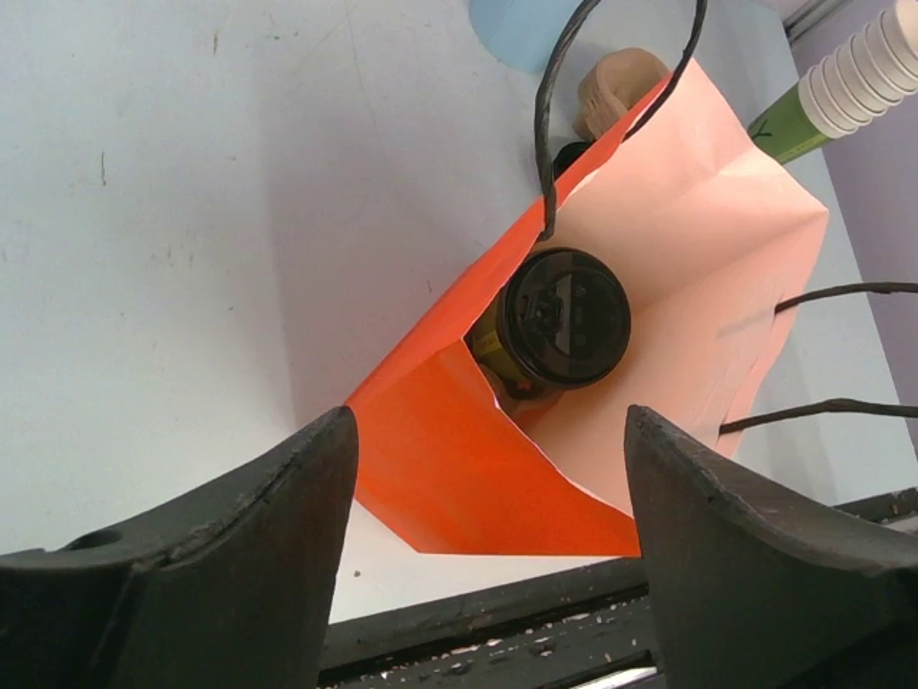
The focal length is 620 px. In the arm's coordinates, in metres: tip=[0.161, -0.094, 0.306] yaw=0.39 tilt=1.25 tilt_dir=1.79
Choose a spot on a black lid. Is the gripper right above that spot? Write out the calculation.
Black lid: pixel (562, 323)
Where the gripper would land: (282, 507)
Offset right in the image ≈ 0.132 m
Offset up in the image ≈ 0.103 m
Image right, in the arm's axes = (cos(yaw), sin(yaw)) = (cos(0.39), sin(0.39)) = (0.925, 0.380)
Image up, in the arm's axes = (-sin(yaw), cos(yaw)) = (-0.380, 0.925)
Move = offset right × image right + offset up × image up = 0.132 × (0.925, 0.380) + 0.103 × (-0.380, 0.925) = (0.083, 0.145) m
Goal = tip + move = (0.161, -0.094) + (0.083, 0.145) = (0.244, 0.051) m
Distance to move = √(0.083² + 0.145²) = 0.167 m
Lined up (within 0.02 m)? 0.167 ≥ 0.02, so no
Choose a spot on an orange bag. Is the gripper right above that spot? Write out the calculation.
Orange bag: pixel (684, 207)
Where the gripper would land: (282, 507)
Offset right in the image ≈ 0.173 m
Offset up in the image ≈ 0.157 m
Image right, in the arm's axes = (cos(yaw), sin(yaw)) = (cos(0.39), sin(0.39)) = (0.925, 0.380)
Image up, in the arm's axes = (-sin(yaw), cos(yaw)) = (-0.380, 0.925)
Move = offset right × image right + offset up × image up = 0.173 × (0.925, 0.380) + 0.157 × (-0.380, 0.925) = (0.100, 0.211) m
Goal = tip + move = (0.161, -0.094) + (0.100, 0.211) = (0.261, 0.117) m
Distance to move = √(0.100² + 0.211²) = 0.233 m
Lined up (within 0.02 m)? 0.233 ≥ 0.02, so no
